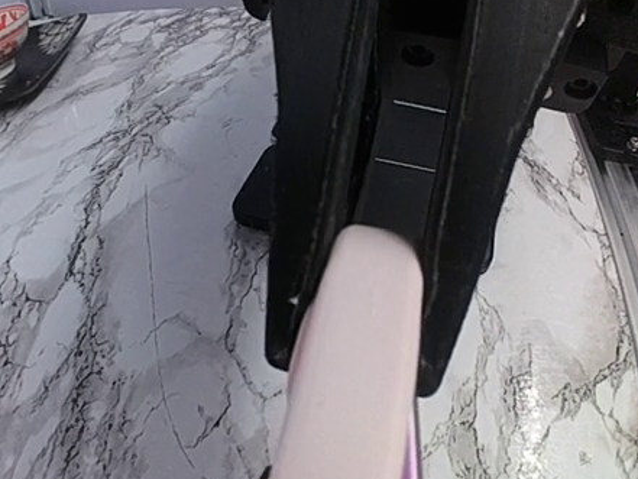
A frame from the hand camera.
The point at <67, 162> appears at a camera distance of thirty-three centimetres.
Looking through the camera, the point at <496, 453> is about eighteen centimetres away.
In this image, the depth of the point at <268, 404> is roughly twenty centimetres.
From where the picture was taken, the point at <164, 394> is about twenty centimetres away.
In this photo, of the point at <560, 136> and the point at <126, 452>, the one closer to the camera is the point at <126, 452>.
